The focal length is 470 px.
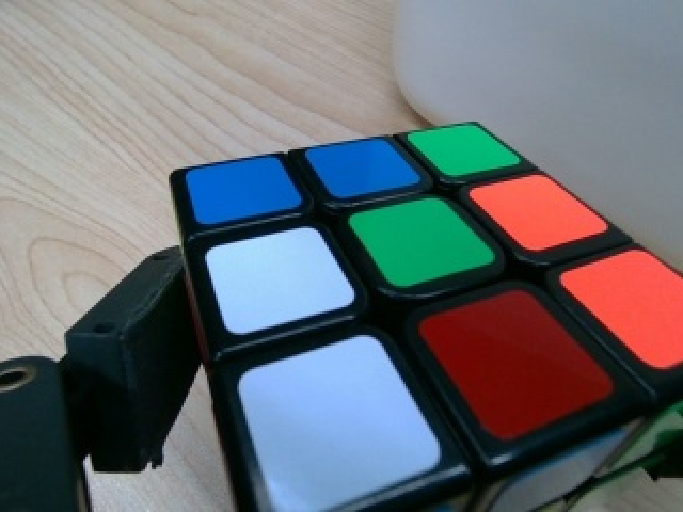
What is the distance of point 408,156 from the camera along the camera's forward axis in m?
0.092

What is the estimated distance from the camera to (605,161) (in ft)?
0.431

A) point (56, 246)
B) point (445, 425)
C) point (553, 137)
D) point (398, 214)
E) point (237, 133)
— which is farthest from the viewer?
point (237, 133)

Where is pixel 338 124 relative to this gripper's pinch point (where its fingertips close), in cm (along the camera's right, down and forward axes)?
(-0.9, -6.1, 8.0)

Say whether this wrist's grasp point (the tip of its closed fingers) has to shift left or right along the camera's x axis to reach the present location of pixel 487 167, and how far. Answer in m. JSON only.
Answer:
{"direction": "right", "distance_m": 0.020}

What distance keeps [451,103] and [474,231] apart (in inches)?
3.82

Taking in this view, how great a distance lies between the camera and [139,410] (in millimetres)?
68

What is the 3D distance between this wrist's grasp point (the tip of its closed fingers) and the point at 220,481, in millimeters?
70

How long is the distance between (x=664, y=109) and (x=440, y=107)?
7.1 centimetres

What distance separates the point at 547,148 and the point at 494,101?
0.072 ft

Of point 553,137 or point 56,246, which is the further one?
point 56,246

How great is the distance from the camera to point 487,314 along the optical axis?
0.065 m

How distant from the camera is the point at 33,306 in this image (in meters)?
0.153

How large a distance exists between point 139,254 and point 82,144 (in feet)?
0.211

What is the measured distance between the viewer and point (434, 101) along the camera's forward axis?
16.5 centimetres

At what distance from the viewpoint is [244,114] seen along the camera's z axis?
0.197 m

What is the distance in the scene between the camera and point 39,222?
6.68 inches

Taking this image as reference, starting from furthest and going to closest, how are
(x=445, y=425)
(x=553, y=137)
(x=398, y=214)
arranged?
(x=553, y=137) → (x=398, y=214) → (x=445, y=425)

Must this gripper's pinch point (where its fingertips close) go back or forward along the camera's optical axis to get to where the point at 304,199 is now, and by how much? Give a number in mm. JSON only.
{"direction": "back", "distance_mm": 31}

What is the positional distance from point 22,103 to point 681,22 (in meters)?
0.237

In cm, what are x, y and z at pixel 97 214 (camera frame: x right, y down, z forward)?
(-9.1, -1.6, 17.1)

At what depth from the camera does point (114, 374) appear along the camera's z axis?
0.214ft

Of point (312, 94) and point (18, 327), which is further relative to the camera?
point (312, 94)

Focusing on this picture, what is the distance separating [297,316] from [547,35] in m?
0.103

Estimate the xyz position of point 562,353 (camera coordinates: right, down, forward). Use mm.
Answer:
(29, 13, 61)

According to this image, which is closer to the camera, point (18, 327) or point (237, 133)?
point (18, 327)

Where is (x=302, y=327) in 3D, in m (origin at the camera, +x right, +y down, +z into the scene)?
(-0.005, 0.010, 0.063)
